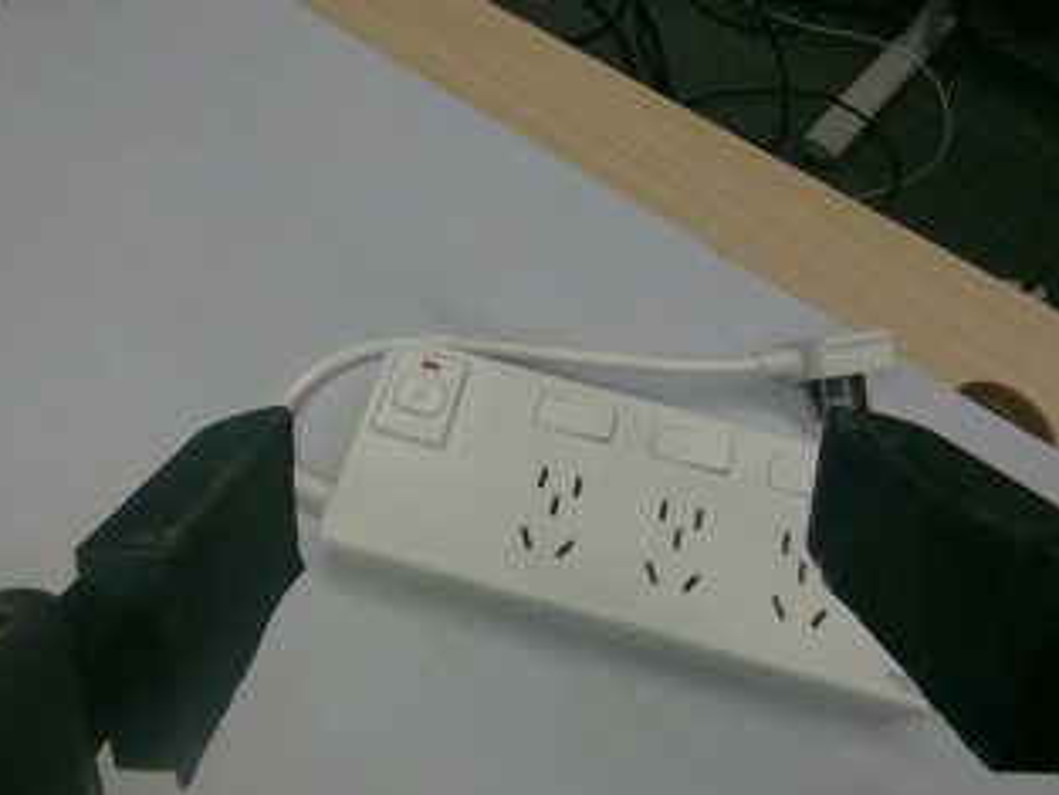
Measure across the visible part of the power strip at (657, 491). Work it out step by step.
Physical span ≈ 8.7 cm
Edge pixels: (618, 638), (679, 409)
Apparent span = √((679 − 618)² + (638 − 409)²) = 237 px
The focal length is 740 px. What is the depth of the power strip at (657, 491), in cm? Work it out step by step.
Distance from the camera = focal length × physical span ÷ apparent span = 740 × 8.7 ÷ 237 = 27.2 cm
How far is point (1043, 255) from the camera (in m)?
1.17
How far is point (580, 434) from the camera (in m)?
0.27
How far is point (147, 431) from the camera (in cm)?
29.1
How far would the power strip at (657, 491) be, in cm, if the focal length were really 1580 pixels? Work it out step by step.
Distance from the camera = focal length × physical span ÷ apparent span = 1580 × 8.7 ÷ 237 = 58.0 cm
